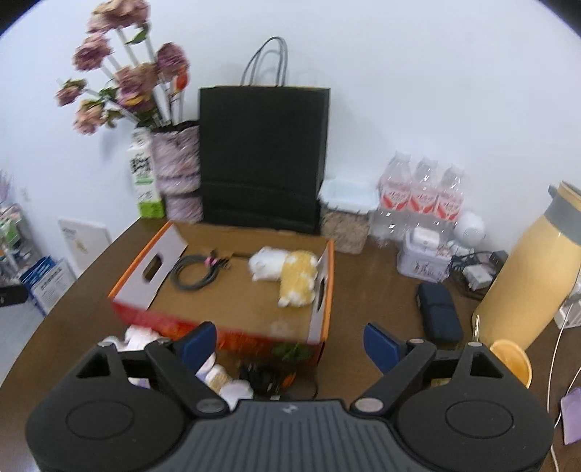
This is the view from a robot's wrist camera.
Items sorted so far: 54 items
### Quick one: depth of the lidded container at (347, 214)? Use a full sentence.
The distance between the camera and the lidded container at (347, 214) comes out to 19.9 inches.

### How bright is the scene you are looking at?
Brightly and evenly lit

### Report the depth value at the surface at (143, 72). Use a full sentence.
The estimated depth of the surface at (143, 72) from the camera is 12.6 inches.

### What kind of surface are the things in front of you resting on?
A dark brown tabletop

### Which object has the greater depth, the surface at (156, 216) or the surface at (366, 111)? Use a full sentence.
Between the surface at (156, 216) and the surface at (366, 111), the one lying at greater depth is the surface at (156, 216).

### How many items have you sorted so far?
54 items

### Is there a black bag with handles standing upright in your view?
Yes, a black bag with handles is standing towards the back.

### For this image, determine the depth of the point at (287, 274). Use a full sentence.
The distance between the camera and the point at (287, 274) comes out to 17.3 inches.

